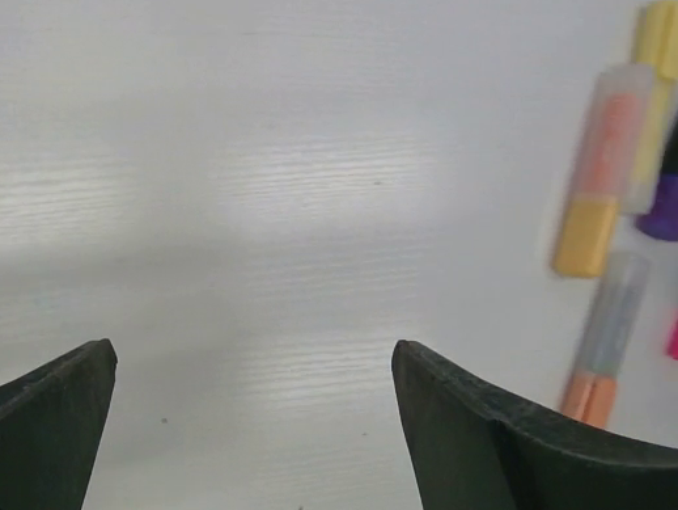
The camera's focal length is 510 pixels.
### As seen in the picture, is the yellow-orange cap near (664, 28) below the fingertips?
no

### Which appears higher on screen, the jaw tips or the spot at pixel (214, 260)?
the spot at pixel (214, 260)

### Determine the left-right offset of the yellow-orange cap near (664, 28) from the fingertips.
right by 22.1 cm

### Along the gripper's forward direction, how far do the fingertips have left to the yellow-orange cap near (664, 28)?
20.6 cm

